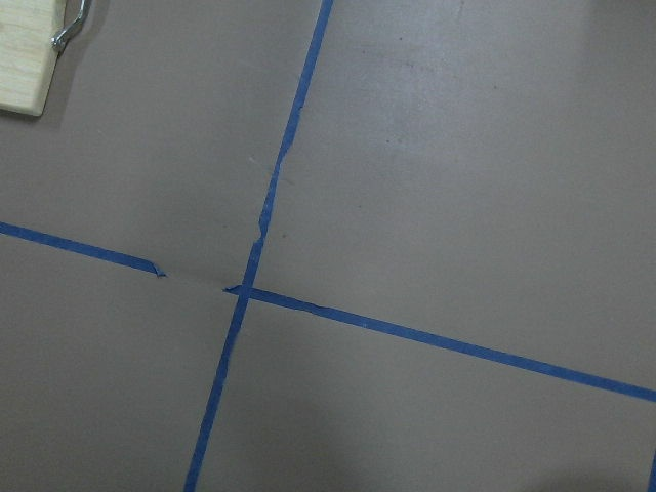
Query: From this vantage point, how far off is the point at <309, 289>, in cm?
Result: Roughly 42.8 cm.
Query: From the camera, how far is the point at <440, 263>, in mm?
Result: 433 mm or so.
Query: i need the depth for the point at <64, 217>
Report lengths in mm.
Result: It's about 428 mm away.
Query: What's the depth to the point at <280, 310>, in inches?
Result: I'd estimate 16.8 in.
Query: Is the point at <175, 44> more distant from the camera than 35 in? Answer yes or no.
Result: no
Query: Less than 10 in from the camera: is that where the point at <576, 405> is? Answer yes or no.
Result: no
